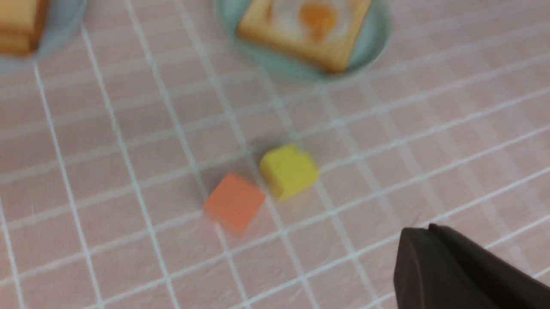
the point at (370, 92) further from lens than the point at (27, 40)
Answer: Yes.
Estimate how far from the lens the point at (207, 221) is. Give it in millimeters.
Answer: Approximately 321 mm.
I'm trying to figure out if the point at (362, 87) or the point at (209, 238) is closer to the camera. Which?
Answer: The point at (209, 238).
From the viewpoint of this shot, is the point at (386, 207) under 600 mm away?
Answer: Yes.
